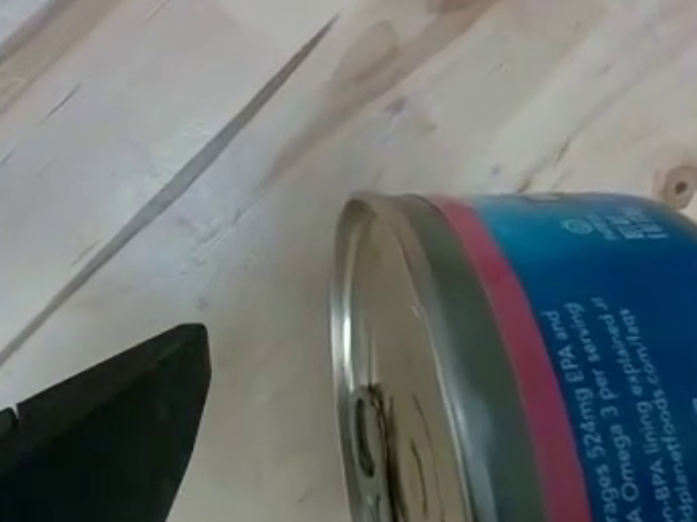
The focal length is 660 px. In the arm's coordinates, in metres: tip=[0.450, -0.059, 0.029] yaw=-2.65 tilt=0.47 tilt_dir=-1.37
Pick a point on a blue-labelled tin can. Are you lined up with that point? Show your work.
Blue-labelled tin can: at (605, 414)
Spot straight below the gripper: (462, 355)
Offset right in the picture ~ 0.004 m
Offset up in the picture ~ -0.002 m
Picture right, in the arm's axes = (cos(yaw), sin(yaw)) = (cos(-2.65), sin(-2.65)) = (-0.882, -0.472)
Picture up, in the arm's axes = (-sin(yaw), cos(yaw)) = (0.472, -0.882)
Move = offset right * picture right + offset up * picture up = 0.004 * (-0.882, -0.472) + (-0.002) * (0.472, -0.882) = (-0.004, 0.000) m
Target = tip + move = (0.450, -0.059) + (-0.004, 0.000) = (0.446, -0.059) m
Distance to move = sqrt((-0.004)**2 + 0.000**2) = 0.004 m
Lined up (within 0.02 m)? 0.004 < 0.02, so yes
